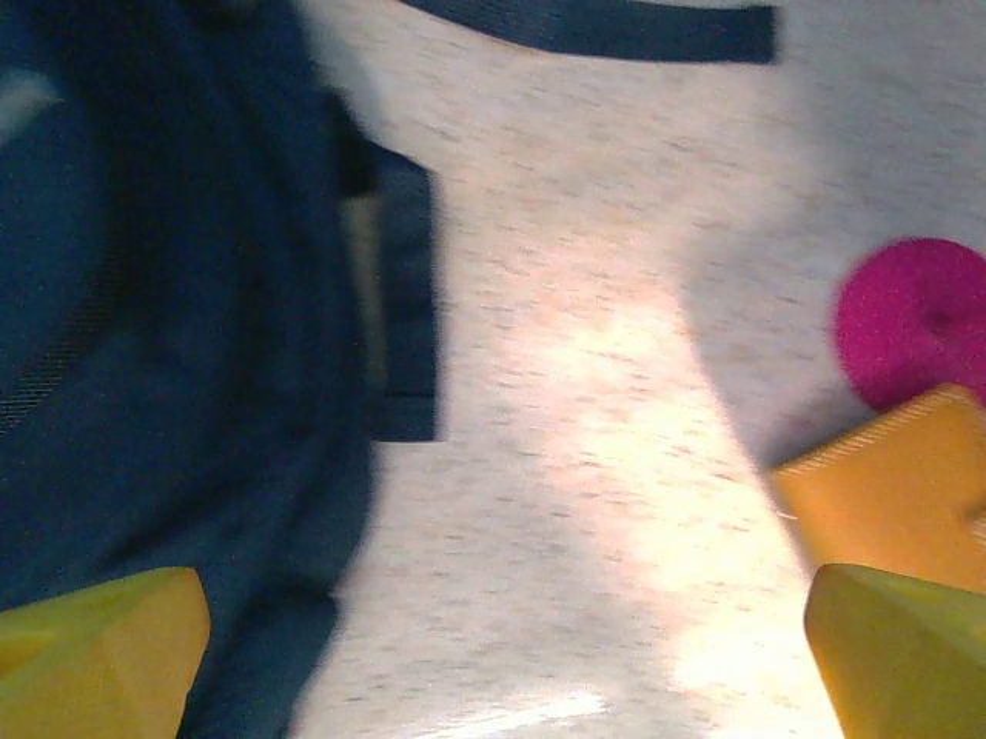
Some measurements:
> Does a rightward nudge carry the pink disc at pixel (917, 316) away from the centre or toward the centre of the image? Format: JSON
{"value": "away from the centre"}
> After a pan to centre the bag at pixel (170, 308) that goes twice as far as needed, on which side of centre does the bag at pixel (170, 308) end up, left or right? Format: JSON
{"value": "right"}
